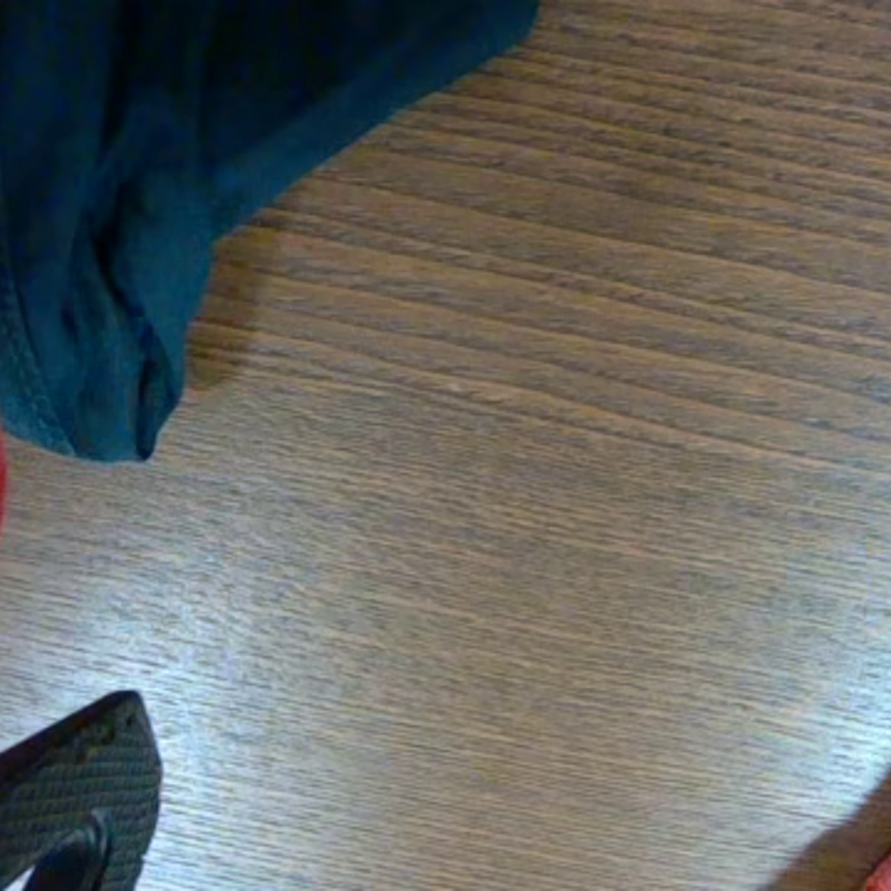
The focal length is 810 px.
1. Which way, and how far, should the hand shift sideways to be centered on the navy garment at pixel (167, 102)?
Left 5.7cm
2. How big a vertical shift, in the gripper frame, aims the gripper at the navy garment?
Up 6.6cm
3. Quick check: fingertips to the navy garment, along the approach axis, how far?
6.0cm
